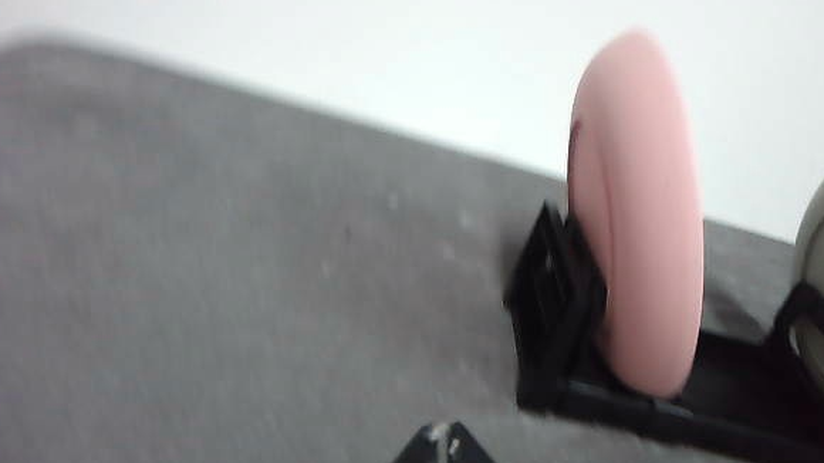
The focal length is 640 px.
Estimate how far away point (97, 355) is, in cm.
28.8
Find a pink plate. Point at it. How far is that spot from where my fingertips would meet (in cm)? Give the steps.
Where the fingertips would meet: at (447, 445), depth ~ 12.3 cm
Pink plate: at (640, 210), depth ~ 27.6 cm
Ahead = object depth - fingertip depth = 27.6 - 12.3 = 15.3 cm
Right of the fingertips ~ 8.3 cm
Down from the fingertips ~ -6.4 cm
Distance = sqrt(ahead**2 + right**2 + down**2) = sqrt(15.3**2 + 8.3**2 + (-6.4)**2) = 18.5 cm
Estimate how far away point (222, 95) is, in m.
0.606
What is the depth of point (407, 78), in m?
0.699
